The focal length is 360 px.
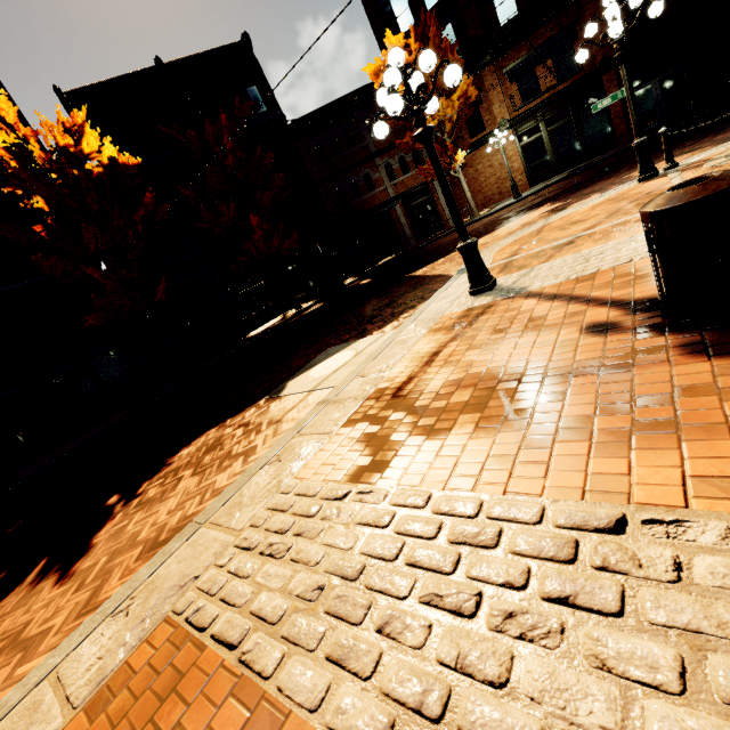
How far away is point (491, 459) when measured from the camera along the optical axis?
2.40m

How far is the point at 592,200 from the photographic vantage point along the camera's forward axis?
379 inches

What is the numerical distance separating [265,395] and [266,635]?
552 cm

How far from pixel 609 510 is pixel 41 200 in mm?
17443

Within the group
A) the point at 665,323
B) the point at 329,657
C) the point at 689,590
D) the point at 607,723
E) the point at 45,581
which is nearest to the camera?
the point at 607,723

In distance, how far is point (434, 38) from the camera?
1762 cm

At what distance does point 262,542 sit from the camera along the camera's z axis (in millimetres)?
2682

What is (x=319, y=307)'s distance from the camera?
59.0ft

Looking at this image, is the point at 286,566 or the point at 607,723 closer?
the point at 607,723

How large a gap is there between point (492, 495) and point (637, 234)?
5012 mm

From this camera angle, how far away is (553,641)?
4.39 feet

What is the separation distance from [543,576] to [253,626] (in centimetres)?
156

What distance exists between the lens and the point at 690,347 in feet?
8.16

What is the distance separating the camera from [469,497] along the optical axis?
2148 millimetres

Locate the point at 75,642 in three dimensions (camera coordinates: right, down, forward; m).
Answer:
(-2.07, 1.99, 2.61)

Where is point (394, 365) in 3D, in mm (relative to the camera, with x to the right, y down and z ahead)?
(385, 8, 4836)

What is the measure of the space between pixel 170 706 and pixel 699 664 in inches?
90.0

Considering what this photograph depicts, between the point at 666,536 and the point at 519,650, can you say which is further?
the point at 666,536

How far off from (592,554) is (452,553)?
63 centimetres

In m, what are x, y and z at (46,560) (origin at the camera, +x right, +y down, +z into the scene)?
(-4.10, 2.52, 4.70)

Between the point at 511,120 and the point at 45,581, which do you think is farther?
the point at 511,120

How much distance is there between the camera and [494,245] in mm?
10305

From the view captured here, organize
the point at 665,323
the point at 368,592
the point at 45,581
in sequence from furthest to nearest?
the point at 45,581 > the point at 665,323 > the point at 368,592
